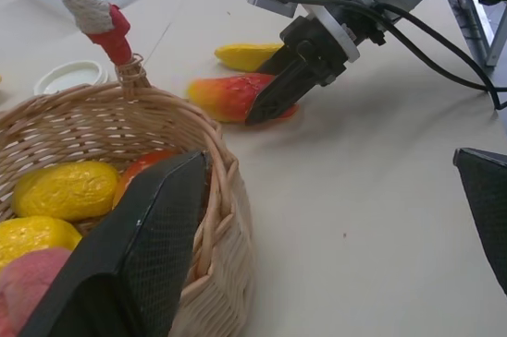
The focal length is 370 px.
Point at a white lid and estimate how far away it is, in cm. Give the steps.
Position in the image: (72, 74)
Opposite edges: (36, 83), (104, 69)
Apparent size = √((104 − 36)² + (83 − 69)²) = 69 px
Physical size ≈ 8.5 cm
Distance from the camera = focal length × physical size ÷ apparent size = 370 × 8.5 ÷ 69 = 45.6 cm
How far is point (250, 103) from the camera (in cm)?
35.1
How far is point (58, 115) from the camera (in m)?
0.278
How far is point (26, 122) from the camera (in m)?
0.270
